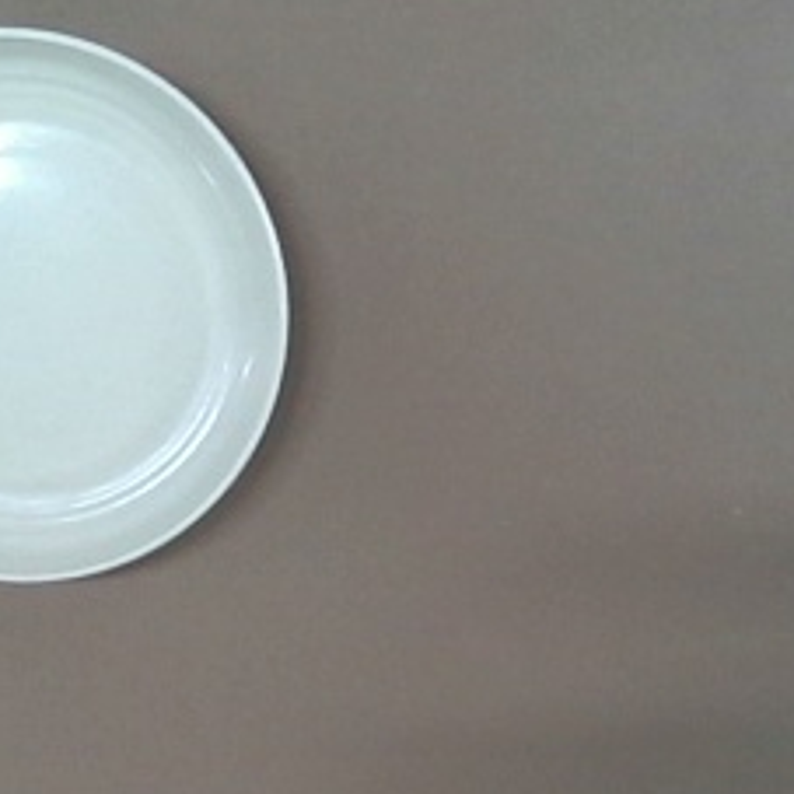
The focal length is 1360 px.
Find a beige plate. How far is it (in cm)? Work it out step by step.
Position in the image: (15, 306)
Edges: (12, 29), (12, 582)
Span in the image = 582 - 29 = 553 px
Physical span ≈ 20.0 cm
Depth = focal length · physical span / span in the image = 1360 · 20.0 / 553 = 49.2 cm
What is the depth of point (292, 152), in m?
0.502
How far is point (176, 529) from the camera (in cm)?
51.6
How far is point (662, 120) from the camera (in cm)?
50.0
